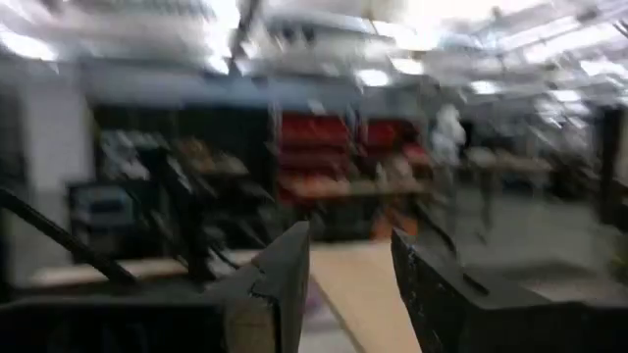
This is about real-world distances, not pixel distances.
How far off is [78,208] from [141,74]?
2403 mm

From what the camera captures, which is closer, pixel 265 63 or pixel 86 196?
pixel 86 196

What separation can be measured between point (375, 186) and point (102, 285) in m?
2.981

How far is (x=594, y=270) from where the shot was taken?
285.8 centimetres

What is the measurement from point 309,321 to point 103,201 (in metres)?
2.390

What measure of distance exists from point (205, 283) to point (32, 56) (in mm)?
4759

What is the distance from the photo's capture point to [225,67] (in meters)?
4.245

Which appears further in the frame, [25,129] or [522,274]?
[25,129]

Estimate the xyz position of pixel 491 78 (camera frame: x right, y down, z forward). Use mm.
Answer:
(2654, -1504, 4756)

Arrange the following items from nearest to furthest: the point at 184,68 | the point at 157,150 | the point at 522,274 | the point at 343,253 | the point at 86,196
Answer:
1. the point at 343,253
2. the point at 157,150
3. the point at 86,196
4. the point at 522,274
5. the point at 184,68

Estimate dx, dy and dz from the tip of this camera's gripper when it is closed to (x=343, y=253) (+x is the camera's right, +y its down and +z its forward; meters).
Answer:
(0.035, 0.099, 0.391)

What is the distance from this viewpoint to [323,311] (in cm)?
60.8

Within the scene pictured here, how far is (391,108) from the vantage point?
472.6 centimetres

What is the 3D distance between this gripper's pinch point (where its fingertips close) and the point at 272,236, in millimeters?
481

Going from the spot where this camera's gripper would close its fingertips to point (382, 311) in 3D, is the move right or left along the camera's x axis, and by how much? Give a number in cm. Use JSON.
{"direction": "right", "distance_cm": 5.9}

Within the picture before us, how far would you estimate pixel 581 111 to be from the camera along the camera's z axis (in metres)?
4.458

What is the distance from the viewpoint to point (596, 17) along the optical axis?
408.5 centimetres

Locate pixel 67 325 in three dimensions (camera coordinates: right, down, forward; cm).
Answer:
(-2.9, 1.7, 3.7)

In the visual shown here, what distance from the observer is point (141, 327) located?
0.037 meters

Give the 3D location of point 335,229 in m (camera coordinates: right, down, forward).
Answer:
(0.197, 0.505, 3.134)

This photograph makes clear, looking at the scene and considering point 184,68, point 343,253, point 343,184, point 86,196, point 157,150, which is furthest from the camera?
point 184,68

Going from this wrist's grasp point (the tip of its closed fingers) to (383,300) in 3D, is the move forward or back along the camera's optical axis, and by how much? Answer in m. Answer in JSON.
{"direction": "forward", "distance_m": 0.239}

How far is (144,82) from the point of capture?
13.464ft

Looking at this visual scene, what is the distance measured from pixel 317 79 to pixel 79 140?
10.602 ft

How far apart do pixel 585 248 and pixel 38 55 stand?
21.858 feet

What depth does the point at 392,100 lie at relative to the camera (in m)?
4.734
